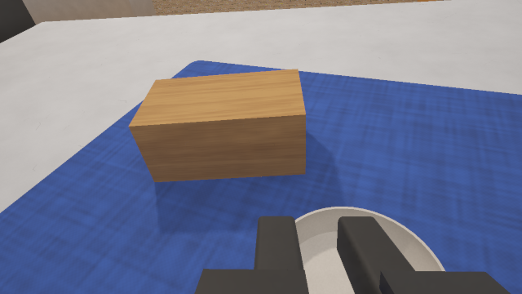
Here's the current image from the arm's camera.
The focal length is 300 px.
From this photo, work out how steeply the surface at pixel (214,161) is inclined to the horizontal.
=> approximately 90°
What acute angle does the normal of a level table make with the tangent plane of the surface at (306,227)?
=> approximately 17°
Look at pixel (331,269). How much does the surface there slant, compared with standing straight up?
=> approximately 90°
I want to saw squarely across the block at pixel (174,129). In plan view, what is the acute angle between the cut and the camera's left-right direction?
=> approximately 85°
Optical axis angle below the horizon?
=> approximately 40°
